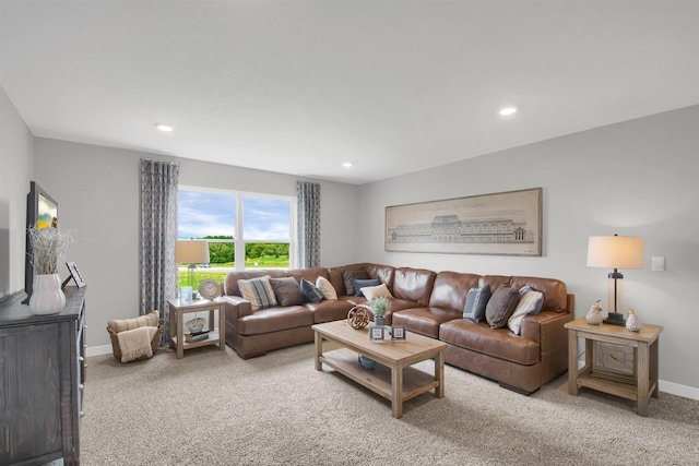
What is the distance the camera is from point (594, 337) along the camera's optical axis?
108 inches

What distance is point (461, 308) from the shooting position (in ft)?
13.4

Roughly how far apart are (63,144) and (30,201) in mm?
1968

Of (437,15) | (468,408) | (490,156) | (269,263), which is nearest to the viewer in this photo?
(437,15)

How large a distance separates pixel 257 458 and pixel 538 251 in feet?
11.2

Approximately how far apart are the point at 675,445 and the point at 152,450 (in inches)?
133

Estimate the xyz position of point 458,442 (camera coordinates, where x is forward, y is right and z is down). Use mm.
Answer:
(2189, 720, 1389)

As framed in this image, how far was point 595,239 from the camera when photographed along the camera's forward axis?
291 centimetres

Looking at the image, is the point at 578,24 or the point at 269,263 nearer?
the point at 578,24

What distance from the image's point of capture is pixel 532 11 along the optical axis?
1.63 metres

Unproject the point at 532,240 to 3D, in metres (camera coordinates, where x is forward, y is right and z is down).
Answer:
(3.81, 2.11, 0.09)

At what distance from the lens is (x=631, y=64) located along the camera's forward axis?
6.95 feet

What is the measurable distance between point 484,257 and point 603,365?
164cm

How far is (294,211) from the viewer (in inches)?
224

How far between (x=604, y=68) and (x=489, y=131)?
1.26 m

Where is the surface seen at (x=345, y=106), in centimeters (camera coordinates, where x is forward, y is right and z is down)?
(277, -3, -106)

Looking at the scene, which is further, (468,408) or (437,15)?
(468,408)

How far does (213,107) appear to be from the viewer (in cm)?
279

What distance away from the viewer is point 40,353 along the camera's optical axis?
188cm

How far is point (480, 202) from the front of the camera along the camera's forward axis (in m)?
4.35

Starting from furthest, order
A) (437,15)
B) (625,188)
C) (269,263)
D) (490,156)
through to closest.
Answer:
(269,263) → (490,156) → (625,188) → (437,15)

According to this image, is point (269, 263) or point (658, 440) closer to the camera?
point (658, 440)

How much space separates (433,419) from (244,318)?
234cm
